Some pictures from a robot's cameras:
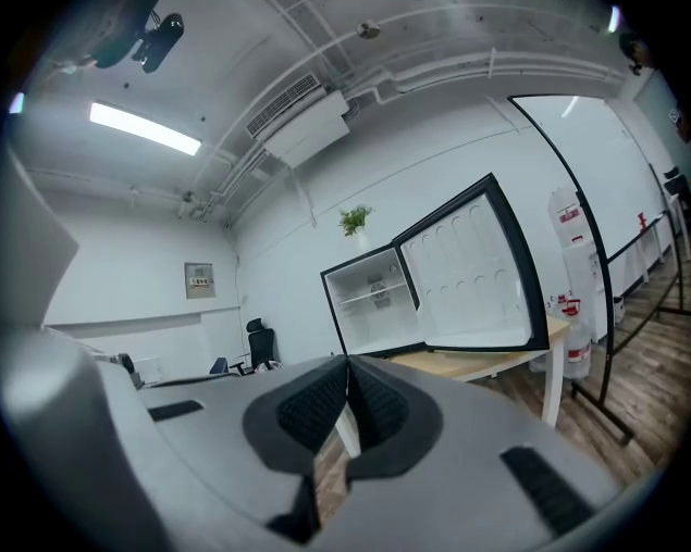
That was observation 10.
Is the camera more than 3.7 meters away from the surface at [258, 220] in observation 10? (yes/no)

No.

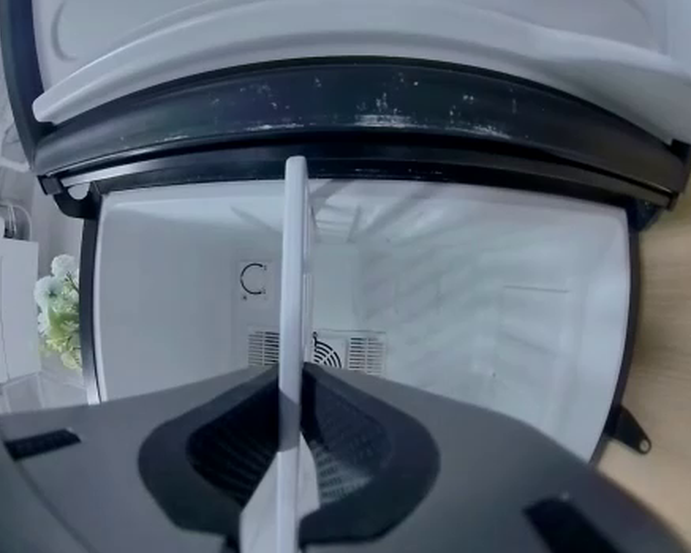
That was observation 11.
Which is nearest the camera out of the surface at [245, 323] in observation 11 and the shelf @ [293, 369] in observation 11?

The shelf @ [293, 369] in observation 11.

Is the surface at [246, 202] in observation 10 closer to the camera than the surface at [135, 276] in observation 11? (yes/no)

No.

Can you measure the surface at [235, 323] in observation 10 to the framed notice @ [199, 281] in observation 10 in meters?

0.91 meters.

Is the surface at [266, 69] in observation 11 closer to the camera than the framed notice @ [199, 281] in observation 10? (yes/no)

Yes.

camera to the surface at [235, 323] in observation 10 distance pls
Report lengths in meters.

2.47 meters.

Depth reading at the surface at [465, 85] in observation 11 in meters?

0.10 meters.

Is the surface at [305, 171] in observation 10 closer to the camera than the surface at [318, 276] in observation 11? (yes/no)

No.

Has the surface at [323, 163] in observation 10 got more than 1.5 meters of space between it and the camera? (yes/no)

Yes.

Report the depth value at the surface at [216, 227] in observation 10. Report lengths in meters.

2.64 meters.

